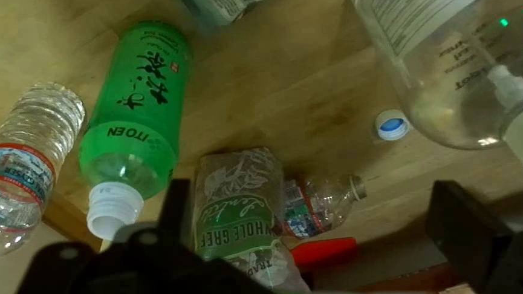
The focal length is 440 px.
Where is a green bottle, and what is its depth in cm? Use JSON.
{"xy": [137, 102], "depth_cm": 29.1}
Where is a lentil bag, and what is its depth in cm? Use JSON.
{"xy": [239, 217], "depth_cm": 39.2}
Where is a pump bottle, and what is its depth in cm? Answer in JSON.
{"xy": [482, 42], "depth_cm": 20.9}
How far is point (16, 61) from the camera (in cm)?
42.0
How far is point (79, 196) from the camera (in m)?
0.545
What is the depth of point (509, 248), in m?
0.111
